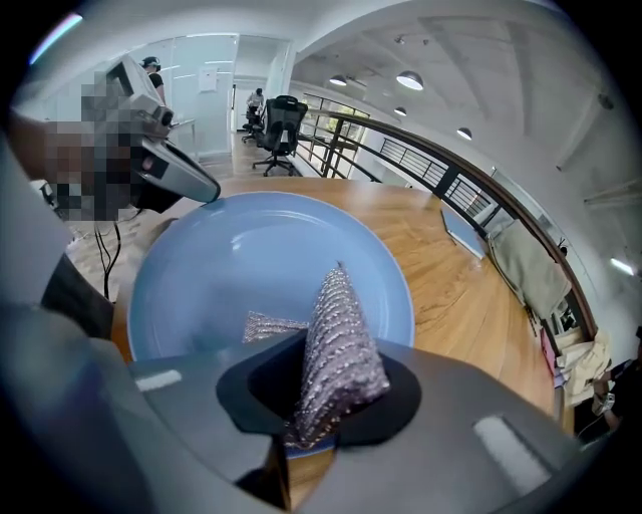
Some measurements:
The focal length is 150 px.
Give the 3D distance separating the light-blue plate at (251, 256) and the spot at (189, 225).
Somewhere around 8 cm.
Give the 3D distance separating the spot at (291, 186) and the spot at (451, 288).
Somewhere around 35 cm.
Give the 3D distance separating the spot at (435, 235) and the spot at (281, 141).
Somewhere around 210 cm.
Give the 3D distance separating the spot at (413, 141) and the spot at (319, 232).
Somewhere around 102 cm.
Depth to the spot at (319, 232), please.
Depth: 20 cm.
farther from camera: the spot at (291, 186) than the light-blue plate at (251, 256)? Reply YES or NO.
YES
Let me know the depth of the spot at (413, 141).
Depth: 71 cm.
